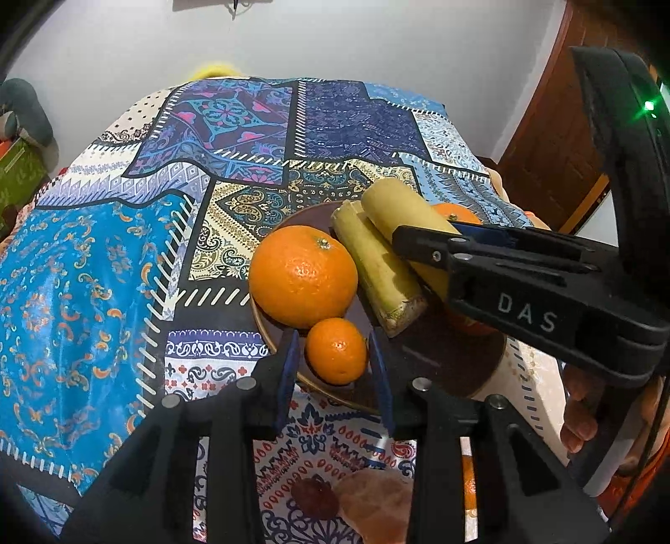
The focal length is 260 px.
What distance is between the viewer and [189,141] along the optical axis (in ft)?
0.706

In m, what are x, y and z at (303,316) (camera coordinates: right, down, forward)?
(-0.016, 0.024, 0.130)

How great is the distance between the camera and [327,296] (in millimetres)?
131

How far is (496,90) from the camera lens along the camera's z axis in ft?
3.909

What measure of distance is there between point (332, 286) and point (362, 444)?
3.67 inches

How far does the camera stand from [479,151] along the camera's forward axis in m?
1.694

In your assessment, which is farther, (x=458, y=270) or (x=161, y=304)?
(x=161, y=304)

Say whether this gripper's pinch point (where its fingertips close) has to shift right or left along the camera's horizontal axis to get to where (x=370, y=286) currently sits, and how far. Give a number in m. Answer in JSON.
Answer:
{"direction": "right", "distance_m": 0.022}

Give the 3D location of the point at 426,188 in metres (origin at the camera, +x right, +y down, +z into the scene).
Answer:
(0.115, -0.103, 0.303)

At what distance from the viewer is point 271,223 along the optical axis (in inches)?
8.50

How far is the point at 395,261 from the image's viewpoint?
16.0 cm

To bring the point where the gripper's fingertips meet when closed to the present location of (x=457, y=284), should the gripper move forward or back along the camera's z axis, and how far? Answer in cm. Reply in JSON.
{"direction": "back", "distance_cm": 5.5}

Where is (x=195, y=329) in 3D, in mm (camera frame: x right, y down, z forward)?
(-87, 37, 141)

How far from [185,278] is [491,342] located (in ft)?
0.730

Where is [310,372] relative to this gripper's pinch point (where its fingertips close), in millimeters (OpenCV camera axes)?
(-13, 17, -9)

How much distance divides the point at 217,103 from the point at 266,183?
7.12 inches

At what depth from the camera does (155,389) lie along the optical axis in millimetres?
112

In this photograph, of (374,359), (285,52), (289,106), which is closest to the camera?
(374,359)

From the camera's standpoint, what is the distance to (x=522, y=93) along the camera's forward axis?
1.218 meters

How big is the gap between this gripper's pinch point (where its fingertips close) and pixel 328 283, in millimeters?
28

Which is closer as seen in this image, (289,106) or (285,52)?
(289,106)

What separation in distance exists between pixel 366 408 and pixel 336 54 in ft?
4.216

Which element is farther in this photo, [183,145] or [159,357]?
[183,145]

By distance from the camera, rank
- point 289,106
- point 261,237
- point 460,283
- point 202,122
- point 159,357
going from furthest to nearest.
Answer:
point 289,106 > point 202,122 > point 261,237 > point 159,357 > point 460,283

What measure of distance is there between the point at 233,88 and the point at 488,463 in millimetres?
497

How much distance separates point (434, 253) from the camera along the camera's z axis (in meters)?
0.118

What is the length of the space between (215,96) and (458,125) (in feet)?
5.531
